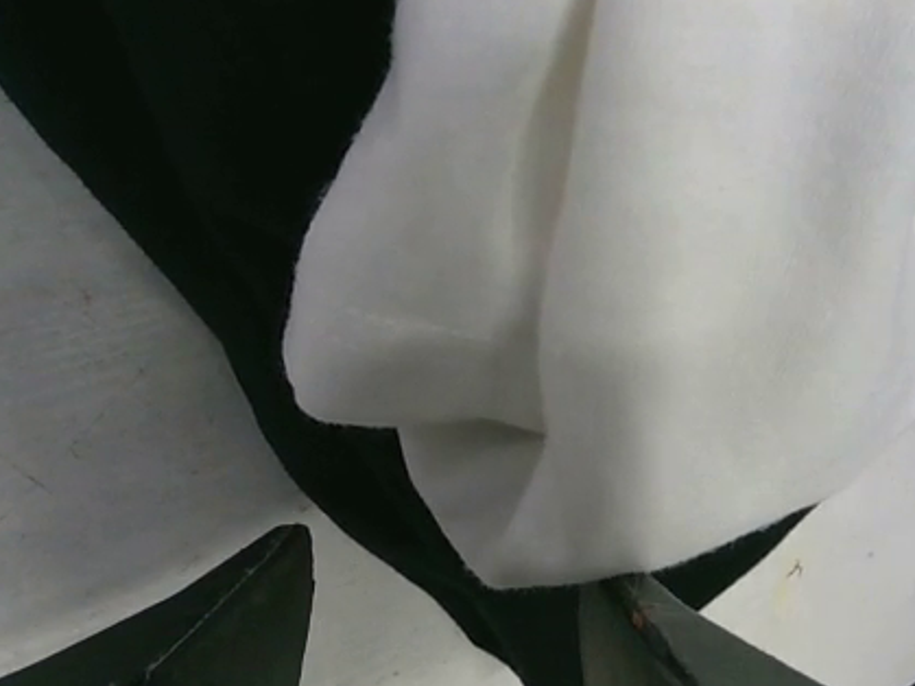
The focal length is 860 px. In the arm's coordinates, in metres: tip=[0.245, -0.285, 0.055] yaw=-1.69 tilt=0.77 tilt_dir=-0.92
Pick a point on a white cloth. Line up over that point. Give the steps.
White cloth: pixel (697, 193)
Going straight down, the gripper lands at: (389, 512)
Error right in the image ~ -0.002 m
Error up in the image ~ 0.064 m
Image right, in the arm's axes = (cos(yaw), sin(yaw)) = (cos(-1.69), sin(-1.69)) = (-0.119, -0.993)
Image up, in the arm's axes = (-sin(yaw), cos(yaw)) = (0.993, -0.119)
Move = error right * image right + error up * image up = -0.002 * (-0.119, -0.993) + 0.064 * (0.993, -0.119) = (0.064, -0.006) m
New position = tip + move = (0.245, -0.285) + (0.064, -0.006) = (0.309, -0.291) m
Distance to move = sqrt(0.064**2 + (-0.006)**2) = 0.064 m
Lined up already (within 0.02 m)? 0.064 >= 0.02, so no
